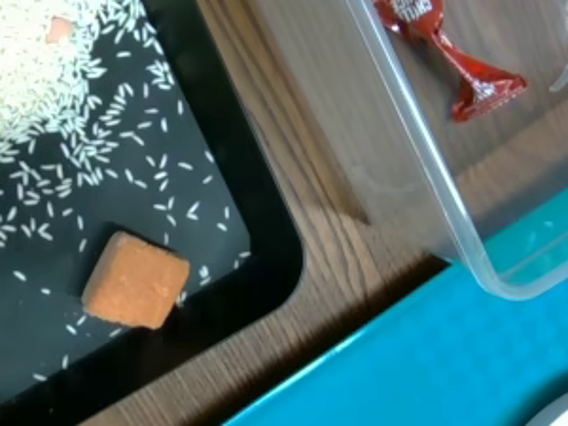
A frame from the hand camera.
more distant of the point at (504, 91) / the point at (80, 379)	the point at (504, 91)
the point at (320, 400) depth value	33.9 cm
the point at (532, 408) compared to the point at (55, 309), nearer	the point at (55, 309)
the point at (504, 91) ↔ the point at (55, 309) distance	23.8 cm
